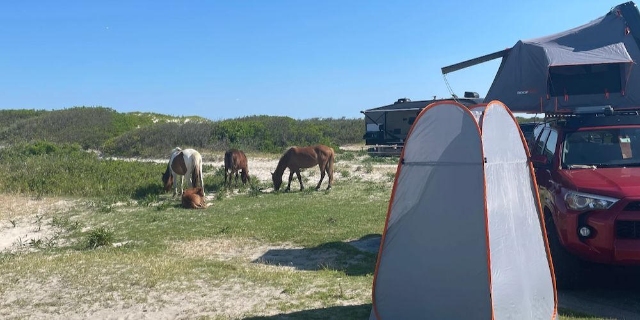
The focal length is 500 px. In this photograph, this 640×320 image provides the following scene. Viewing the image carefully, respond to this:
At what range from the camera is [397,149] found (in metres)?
24.8

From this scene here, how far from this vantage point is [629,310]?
16.5 feet

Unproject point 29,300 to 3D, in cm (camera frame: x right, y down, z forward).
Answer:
(-331, 160, 573)

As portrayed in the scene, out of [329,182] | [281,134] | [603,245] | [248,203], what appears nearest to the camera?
[603,245]

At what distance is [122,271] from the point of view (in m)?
6.82

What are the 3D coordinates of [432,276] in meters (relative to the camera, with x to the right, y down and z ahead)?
(0.97, 1.00, 4.33)

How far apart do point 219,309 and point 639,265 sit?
433cm

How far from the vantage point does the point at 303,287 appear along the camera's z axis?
5918mm

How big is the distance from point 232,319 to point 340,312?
1059 mm

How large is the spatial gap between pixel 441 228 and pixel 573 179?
83.4 inches

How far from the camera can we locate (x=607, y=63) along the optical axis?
7461 mm

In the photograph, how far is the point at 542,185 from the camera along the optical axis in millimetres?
6391

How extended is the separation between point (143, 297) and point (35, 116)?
47.1m

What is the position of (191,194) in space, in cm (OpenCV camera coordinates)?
(-328, 88, 1288)

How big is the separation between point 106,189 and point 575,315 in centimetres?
1361

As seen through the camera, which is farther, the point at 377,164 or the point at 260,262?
the point at 377,164

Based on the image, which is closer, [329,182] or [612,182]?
[612,182]

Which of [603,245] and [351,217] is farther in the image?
[351,217]

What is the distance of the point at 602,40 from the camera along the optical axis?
7.84 meters

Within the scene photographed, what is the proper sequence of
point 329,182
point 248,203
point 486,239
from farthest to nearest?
point 329,182, point 248,203, point 486,239

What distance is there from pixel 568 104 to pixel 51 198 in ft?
44.2

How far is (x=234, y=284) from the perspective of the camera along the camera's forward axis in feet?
20.1

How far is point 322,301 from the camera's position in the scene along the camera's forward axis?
17.4 feet
